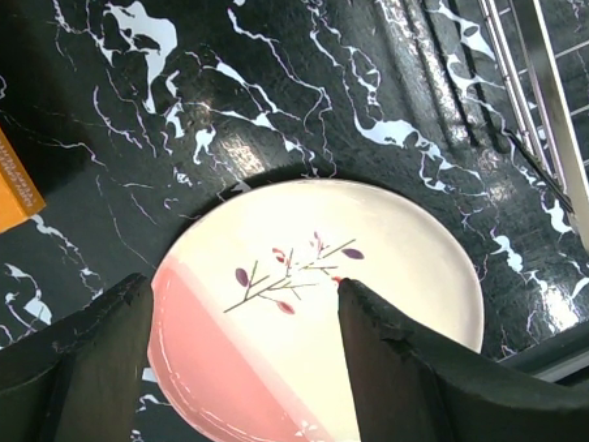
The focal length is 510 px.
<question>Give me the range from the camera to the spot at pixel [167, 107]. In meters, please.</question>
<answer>0.273 meters</answer>
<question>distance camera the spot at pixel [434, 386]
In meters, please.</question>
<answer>0.077 meters</answer>
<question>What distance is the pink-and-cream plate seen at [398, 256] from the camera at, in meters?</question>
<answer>0.305 meters</answer>
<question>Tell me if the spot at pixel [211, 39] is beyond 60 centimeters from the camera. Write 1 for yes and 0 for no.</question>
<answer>0</answer>
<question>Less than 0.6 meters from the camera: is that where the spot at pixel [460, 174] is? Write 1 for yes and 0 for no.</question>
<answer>1</answer>
